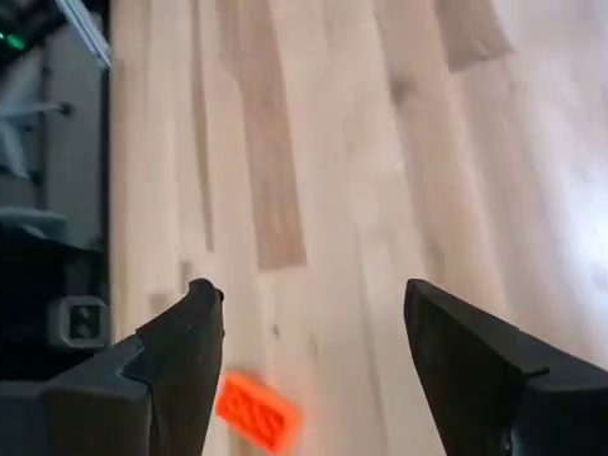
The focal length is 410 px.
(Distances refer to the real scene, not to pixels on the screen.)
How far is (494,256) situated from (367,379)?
0.12 meters

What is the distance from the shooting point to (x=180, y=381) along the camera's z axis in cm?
7.2

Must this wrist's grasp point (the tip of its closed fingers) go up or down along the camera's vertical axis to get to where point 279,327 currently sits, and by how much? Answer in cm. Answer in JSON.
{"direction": "down", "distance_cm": 6.0}

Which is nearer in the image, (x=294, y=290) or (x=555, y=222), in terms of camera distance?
(x=555, y=222)

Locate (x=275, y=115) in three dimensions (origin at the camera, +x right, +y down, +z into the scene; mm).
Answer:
(-26, -100, 368)

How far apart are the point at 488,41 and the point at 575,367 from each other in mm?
284

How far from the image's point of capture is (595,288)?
241 millimetres

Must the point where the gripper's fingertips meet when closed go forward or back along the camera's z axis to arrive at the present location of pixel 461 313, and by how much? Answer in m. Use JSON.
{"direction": "back", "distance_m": 0.024}

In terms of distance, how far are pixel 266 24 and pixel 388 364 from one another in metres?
0.32

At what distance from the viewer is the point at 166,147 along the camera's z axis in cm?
42.8

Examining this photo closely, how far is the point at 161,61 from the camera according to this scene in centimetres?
45.8

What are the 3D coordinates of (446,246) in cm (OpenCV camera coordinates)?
(9.4, 1.2, 28.2)

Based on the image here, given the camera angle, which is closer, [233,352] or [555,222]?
[555,222]

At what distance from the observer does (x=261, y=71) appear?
384 millimetres

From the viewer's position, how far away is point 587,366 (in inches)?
2.60

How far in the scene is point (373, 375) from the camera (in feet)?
0.95

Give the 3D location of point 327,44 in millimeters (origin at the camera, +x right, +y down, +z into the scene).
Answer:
(19, -156, 354)

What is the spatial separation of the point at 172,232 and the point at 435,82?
0.27m

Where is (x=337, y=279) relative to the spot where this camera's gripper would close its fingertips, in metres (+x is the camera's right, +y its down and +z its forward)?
(0.022, 0.019, 0.203)

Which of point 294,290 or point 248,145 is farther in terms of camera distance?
point 248,145

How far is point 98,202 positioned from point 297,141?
0.863ft

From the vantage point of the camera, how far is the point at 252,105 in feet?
1.25

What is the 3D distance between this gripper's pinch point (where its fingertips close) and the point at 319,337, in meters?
0.21

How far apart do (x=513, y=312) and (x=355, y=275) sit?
103 mm

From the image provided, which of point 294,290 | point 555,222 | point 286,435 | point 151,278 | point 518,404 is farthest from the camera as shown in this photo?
point 151,278

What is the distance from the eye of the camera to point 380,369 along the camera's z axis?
287mm

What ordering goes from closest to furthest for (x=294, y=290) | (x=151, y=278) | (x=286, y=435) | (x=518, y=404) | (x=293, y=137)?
(x=518, y=404) < (x=286, y=435) < (x=294, y=290) < (x=293, y=137) < (x=151, y=278)
